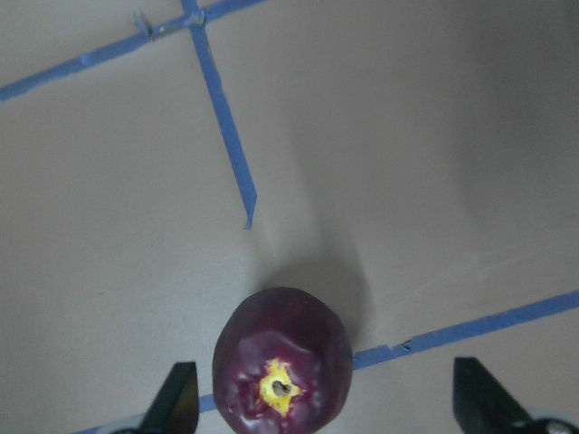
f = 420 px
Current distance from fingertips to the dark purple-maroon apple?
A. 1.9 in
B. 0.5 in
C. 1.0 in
A.

